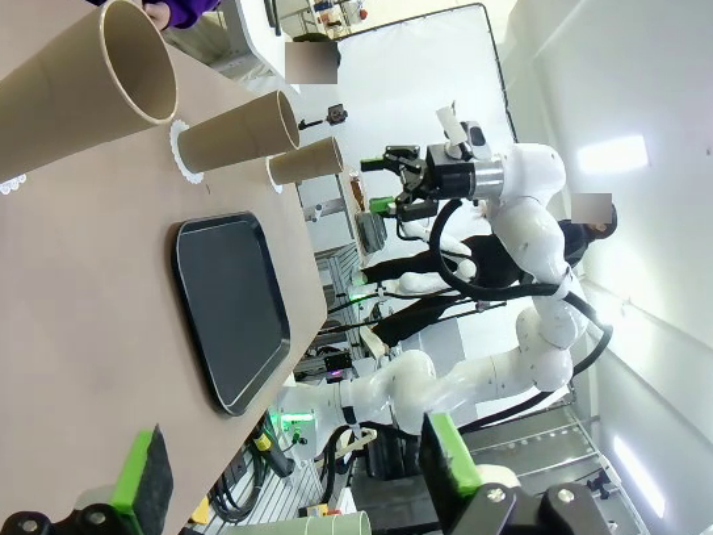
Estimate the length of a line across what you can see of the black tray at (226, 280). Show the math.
Actual size ≈ 26.1 cm
Edge pixels: (209, 218), (258, 390)
Apparent size = sqrt((258 - 209)^2 + (390 - 218)^2) = 179 px
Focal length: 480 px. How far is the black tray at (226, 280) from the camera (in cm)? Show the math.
Distance from the camera = focal length * actual size / apparent size = 480 * 26.1 / 179 = 70.0 cm
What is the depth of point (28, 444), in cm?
28.4
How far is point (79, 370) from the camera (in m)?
0.360
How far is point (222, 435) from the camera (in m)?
0.571
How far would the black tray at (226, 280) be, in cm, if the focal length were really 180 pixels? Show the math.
Distance from the camera = focal length * actual size / apparent size = 180 * 26.1 / 179 = 26.2 cm
